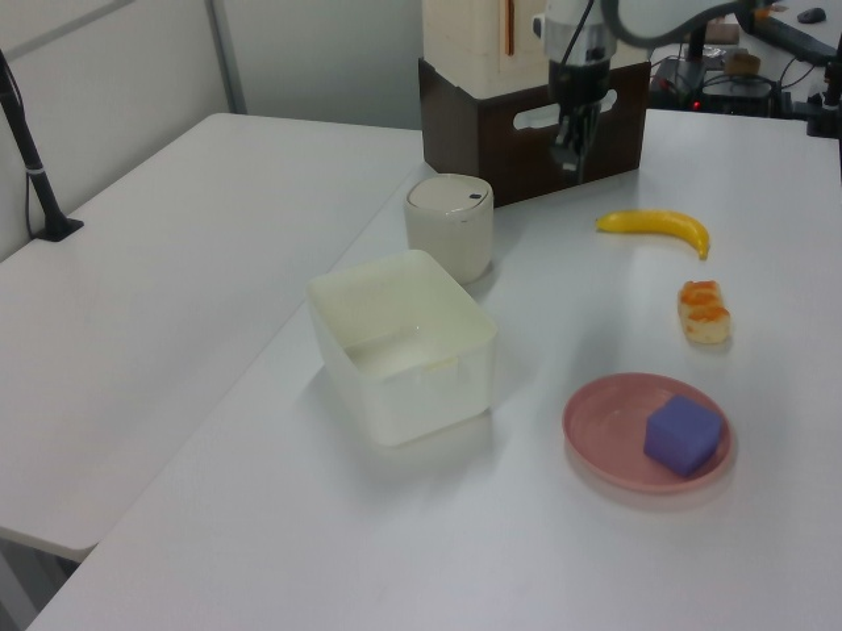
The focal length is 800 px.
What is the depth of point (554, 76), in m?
0.993
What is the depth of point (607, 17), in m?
0.845
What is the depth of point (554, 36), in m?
0.951
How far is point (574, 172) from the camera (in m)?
1.075
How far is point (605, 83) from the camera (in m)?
0.991
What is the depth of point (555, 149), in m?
1.020
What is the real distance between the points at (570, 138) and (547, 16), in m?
0.158
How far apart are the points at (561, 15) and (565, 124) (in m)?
0.137
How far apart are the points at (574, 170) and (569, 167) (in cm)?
0.8
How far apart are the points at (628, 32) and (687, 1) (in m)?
0.063
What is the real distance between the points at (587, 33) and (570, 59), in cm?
3.7
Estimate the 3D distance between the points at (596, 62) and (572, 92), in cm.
4.7
